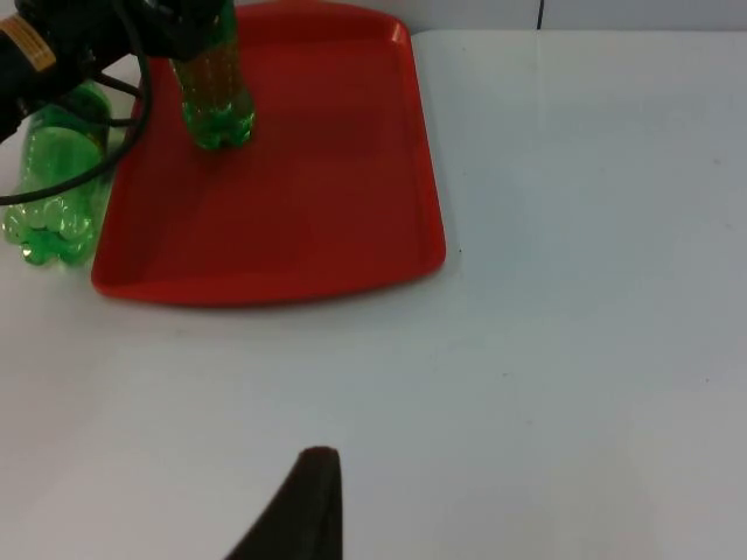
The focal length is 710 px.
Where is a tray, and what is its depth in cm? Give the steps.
Position in the image: (314, 175)
Opposite edges: (115, 180), (425, 128)
Span in pixels = sqrt((425 - 115)**2 + (180 - 128)**2) = 314 px
True span ~ 25.9 cm
Distance = focal length * true span / span in pixels = 710 * 25.9 / 314 = 58.6 cm
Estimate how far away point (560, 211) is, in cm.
55.1
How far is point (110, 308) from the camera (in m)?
0.506
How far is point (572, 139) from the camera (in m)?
0.607
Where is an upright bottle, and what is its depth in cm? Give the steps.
Position in the image: (213, 88)
Opposite edges: (180, 83), (241, 71)
Span in pixels = sqrt((241 - 180)**2 + (83 - 71)**2) = 62 px
True span ~ 4.9 cm
Distance = focal length * true span / span in pixels = 710 * 4.9 / 62 = 56.1 cm
